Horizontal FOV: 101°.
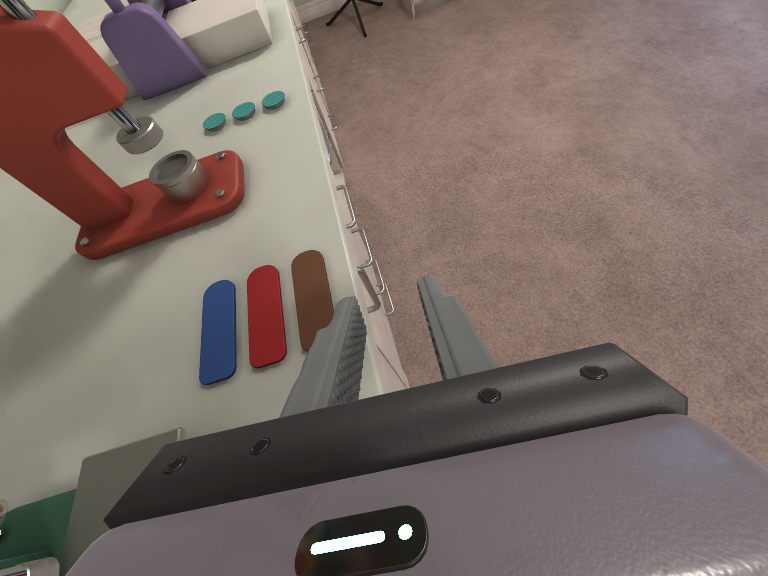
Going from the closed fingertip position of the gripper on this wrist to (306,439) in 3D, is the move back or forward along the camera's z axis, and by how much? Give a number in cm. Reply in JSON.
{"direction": "back", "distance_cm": 11.8}

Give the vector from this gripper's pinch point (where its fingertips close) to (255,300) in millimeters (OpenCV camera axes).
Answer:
(-121, 1, 103)

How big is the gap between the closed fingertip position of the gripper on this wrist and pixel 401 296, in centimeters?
107.7

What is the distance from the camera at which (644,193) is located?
4.120 feet

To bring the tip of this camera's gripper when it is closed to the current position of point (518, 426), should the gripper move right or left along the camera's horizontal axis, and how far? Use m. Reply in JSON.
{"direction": "right", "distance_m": 0.020}

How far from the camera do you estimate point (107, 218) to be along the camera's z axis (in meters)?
0.36

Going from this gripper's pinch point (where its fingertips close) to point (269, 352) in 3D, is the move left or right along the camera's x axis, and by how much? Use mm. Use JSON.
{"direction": "left", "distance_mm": 98}

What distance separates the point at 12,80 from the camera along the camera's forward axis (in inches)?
9.62

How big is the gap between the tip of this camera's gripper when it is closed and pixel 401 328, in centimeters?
102.3

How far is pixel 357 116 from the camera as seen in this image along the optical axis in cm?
189.0

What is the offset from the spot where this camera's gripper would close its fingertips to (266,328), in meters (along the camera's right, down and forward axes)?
(-0.105, 0.024, 0.086)

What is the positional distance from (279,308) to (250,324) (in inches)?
1.12

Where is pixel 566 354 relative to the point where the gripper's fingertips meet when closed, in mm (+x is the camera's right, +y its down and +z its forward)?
(36, 4, -115)

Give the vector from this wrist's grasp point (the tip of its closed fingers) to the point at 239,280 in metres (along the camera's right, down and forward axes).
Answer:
(-0.144, -0.018, 0.123)

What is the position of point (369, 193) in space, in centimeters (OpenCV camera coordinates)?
(-7.2, -46.6, 156.7)

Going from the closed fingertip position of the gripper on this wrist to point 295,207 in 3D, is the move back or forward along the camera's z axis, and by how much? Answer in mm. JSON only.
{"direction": "forward", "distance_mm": 156}

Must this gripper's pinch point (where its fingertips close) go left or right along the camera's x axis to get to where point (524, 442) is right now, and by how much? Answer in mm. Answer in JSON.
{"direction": "right", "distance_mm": 20}

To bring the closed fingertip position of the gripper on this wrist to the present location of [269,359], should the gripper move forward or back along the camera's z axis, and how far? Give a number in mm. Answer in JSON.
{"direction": "forward", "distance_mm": 72}

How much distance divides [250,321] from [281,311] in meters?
0.03

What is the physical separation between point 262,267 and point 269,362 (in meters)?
0.10
